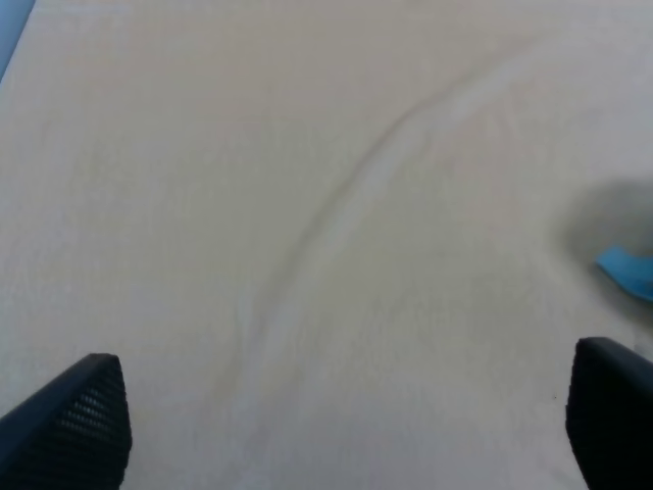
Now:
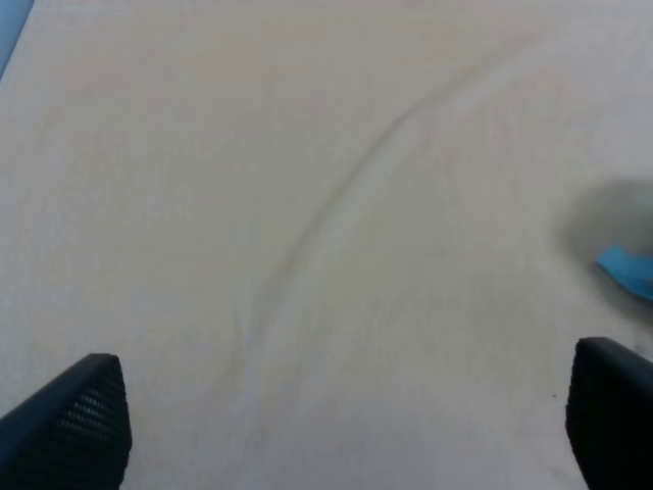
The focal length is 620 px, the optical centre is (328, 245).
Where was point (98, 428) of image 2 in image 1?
on the gripper
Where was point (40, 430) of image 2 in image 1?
on the gripper
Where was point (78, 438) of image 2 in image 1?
on the gripper
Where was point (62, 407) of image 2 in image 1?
on the gripper
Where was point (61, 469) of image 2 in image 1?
on the gripper
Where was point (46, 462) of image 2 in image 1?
on the gripper
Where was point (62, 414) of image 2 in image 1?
on the gripper
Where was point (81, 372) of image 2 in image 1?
on the gripper
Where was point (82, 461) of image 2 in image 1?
on the gripper
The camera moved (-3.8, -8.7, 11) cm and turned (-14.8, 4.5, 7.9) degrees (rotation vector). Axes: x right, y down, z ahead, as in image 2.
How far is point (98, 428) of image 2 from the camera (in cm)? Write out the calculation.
Match in image 1: it moves with the camera, so can't triangulate
Depth by eye ≈ 10.6 cm
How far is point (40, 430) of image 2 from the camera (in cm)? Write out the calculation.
Match in image 1: it moves with the camera, so can't triangulate
Depth by eye ≈ 8.9 cm
